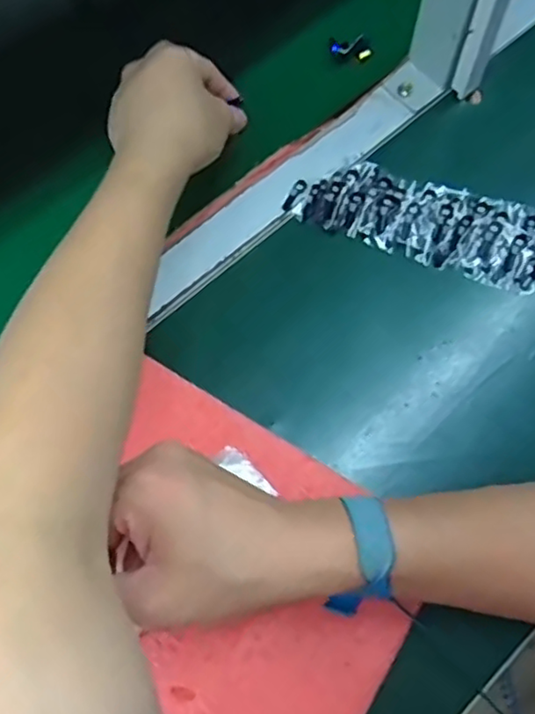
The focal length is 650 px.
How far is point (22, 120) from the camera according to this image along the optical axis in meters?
0.811

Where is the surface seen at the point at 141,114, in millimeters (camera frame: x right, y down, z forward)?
(-77, -148, 388)

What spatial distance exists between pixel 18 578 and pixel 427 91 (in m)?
0.453

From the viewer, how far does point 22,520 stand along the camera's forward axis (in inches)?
9.27

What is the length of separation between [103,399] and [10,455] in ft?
0.195

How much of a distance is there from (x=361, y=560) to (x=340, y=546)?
12 millimetres

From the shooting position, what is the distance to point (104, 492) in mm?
287

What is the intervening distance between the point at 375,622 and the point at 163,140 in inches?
12.06

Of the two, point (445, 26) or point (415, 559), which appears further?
point (445, 26)

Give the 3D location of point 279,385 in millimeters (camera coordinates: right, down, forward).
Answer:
(9, 19, 451)

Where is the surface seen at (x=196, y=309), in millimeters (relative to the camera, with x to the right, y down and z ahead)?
(-51, -34, 467)

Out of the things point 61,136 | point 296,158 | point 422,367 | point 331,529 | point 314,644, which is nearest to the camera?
point 331,529

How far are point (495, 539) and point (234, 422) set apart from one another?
0.554 feet

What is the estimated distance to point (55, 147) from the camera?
827mm

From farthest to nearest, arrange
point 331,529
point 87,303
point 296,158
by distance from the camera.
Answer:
point 296,158 → point 331,529 → point 87,303

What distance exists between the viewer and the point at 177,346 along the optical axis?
1.520ft

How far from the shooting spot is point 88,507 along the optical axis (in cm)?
27.0

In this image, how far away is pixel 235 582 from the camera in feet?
1.030

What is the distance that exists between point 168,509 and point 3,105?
2.257 feet

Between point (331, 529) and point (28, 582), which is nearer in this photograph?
point (28, 582)

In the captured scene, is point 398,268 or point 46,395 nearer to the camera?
point 46,395

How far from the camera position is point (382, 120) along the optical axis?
0.505m

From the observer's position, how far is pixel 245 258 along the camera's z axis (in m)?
0.473
